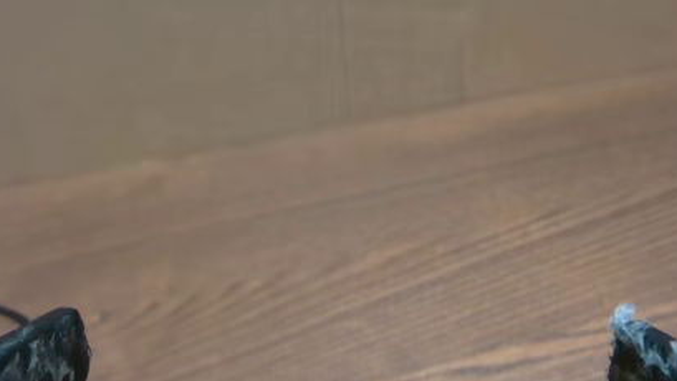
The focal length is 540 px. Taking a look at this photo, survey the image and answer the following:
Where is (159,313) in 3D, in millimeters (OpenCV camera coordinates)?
(-126, 87, 392)

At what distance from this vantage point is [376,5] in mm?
594

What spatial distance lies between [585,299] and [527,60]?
39.7 cm

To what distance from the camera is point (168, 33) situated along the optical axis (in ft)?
1.841

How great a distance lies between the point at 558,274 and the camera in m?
0.382

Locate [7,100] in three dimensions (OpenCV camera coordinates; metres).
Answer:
(-0.341, -0.094, 0.557)

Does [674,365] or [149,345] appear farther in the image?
[149,345]

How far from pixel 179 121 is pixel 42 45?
154 millimetres

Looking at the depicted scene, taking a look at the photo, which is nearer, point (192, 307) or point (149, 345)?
point (149, 345)

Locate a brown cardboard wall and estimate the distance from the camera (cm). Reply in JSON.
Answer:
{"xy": [323, 4], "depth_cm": 58.2}

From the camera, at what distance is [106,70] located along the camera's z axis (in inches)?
22.23

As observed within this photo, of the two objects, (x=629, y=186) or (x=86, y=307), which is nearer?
(x=86, y=307)

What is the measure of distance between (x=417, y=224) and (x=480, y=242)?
0.056 meters

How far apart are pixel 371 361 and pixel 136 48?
1.352 ft

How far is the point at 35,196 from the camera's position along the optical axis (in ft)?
1.856

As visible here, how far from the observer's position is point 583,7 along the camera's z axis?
25.63 inches

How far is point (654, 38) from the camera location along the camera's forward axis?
694mm

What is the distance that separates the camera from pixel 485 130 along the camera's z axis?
59.5 cm
